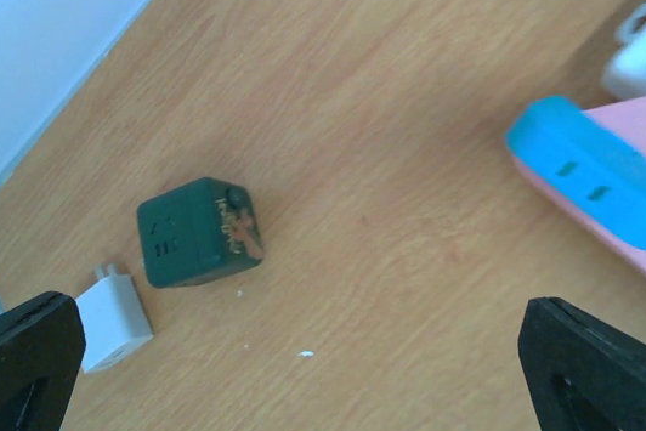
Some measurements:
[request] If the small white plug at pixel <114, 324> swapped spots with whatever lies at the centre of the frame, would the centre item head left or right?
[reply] Left
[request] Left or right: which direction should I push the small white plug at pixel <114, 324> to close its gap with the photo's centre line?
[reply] Right
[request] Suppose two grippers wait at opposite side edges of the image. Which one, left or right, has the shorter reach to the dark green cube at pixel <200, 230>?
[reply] Left
